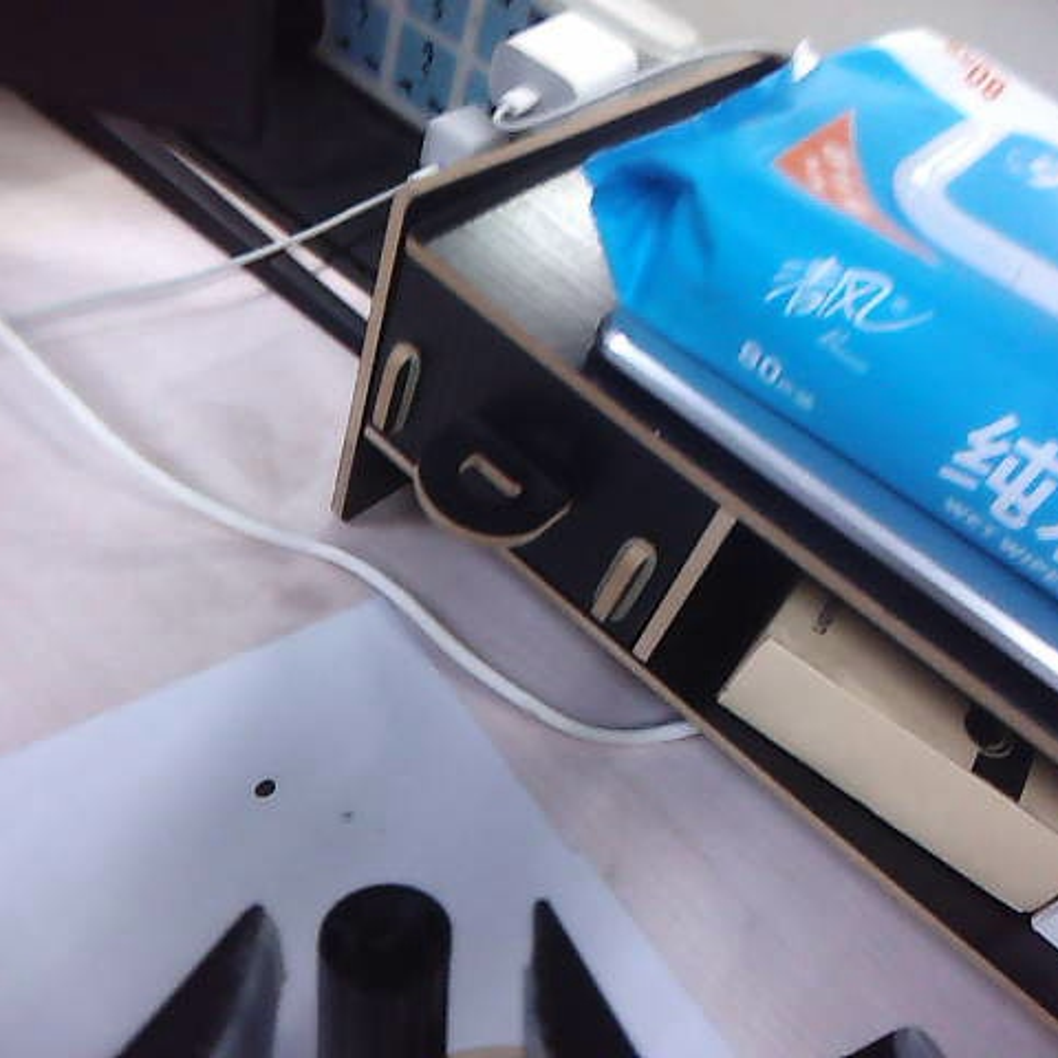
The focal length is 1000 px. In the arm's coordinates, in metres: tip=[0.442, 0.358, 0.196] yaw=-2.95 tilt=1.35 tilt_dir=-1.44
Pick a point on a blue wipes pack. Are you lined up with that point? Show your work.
Blue wipes pack: at (977, 333)
Where the gripper would land if lowered vertically: (377, 986)
Offset right in the picture: about 0.093 m
Offset up in the picture: about 0.116 m
Picture right, in the arm's axes = (cos(yaw), sin(yaw)) = (cos(-2.95), sin(-2.95)) = (-0.982, -0.190)
Picture up, in the arm's axes = (-sin(yaw), cos(yaw)) = (0.190, -0.982)
Move = offset right * picture right + offset up * picture up = 0.093 * (-0.982, -0.190) + 0.116 * (0.190, -0.982) = (-0.069, -0.132) m
New position = tip + move = (0.442, 0.358) + (-0.069, -0.132) = (0.373, 0.226) m
Length of the move = sqrt((-0.069)^2 + (-0.132)^2) = 0.149 m
Lined up (within 0.02 m)? 0.149 >= 0.02, so no
